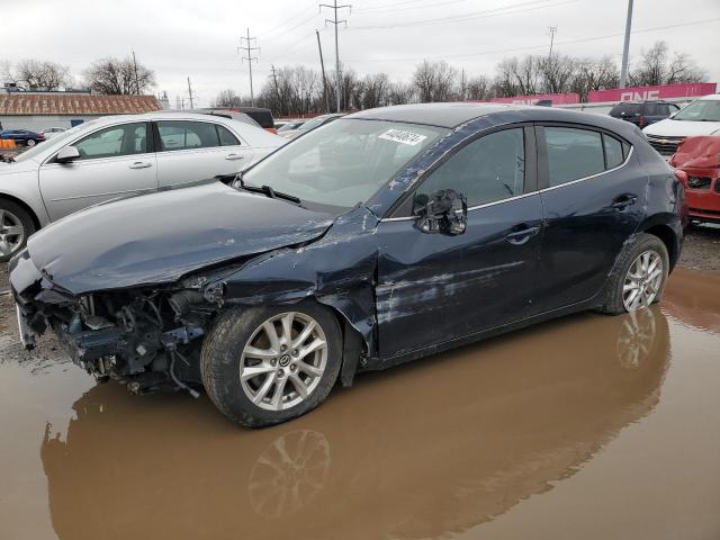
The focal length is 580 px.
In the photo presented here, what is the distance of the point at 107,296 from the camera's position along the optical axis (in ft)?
9.18

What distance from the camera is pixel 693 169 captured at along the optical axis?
22.8 ft

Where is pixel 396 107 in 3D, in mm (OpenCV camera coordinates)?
(277, -1233, 4383)

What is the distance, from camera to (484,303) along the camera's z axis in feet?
11.6

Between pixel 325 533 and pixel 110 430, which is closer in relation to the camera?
pixel 325 533

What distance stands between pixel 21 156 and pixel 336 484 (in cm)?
602

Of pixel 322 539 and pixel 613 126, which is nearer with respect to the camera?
pixel 322 539

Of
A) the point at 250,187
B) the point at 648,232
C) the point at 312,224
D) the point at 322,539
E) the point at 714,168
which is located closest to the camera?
the point at 322,539

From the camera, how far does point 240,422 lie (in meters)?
2.92

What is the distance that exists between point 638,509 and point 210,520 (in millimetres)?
1776

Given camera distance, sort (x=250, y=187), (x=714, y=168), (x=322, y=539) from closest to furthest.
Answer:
(x=322, y=539) < (x=250, y=187) < (x=714, y=168)

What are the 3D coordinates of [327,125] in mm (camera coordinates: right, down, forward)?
(-244, -1101, 4398)

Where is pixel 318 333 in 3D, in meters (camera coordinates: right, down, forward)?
(-0.22, 0.33, 3.03)

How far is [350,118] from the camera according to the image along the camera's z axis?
14.1ft

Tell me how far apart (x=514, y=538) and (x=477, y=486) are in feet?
1.08

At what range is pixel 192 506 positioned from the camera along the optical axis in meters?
2.45

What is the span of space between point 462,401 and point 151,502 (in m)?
1.71

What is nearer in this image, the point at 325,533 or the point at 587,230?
the point at 325,533

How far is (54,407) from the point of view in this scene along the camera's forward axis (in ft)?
10.7

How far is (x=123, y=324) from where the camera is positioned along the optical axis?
2730mm

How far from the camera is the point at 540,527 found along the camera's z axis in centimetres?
234

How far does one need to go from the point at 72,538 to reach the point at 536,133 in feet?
11.0

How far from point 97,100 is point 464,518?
72474 millimetres
